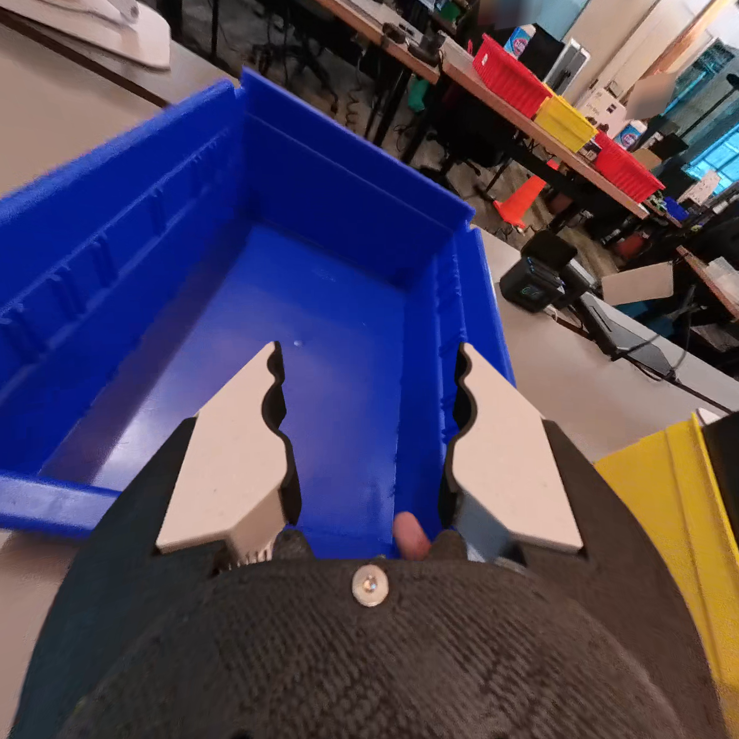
Which lies at a shorter distance from the camera: the blue bin at [120, 168] or the yellow bin at [659, 500]? the blue bin
Please tell me the depth of the surface at [514, 61] as seen from the camera. (Unit: cm) 128.6 centimetres
Along the viewing direction, how far away is the surface at [221, 209], in cm? 24.8 centimetres
quick check: the surface at [286, 148] or the surface at [113, 53] closer to cam? the surface at [286, 148]
How far is the surface at [530, 489] from me, looking through this camera, in cm? 6.9 centimetres
